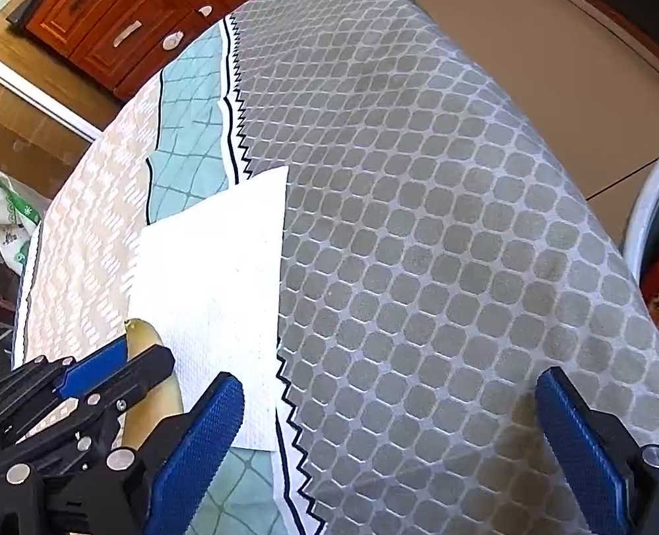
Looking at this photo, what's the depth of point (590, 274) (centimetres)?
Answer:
10.9 centimetres
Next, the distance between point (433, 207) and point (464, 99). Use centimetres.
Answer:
5.2 centimetres
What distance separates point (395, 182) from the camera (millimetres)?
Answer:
161 millimetres
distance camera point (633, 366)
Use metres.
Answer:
0.093 metres
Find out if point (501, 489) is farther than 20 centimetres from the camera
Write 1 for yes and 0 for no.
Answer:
0
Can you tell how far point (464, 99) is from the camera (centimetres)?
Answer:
15.5 centimetres
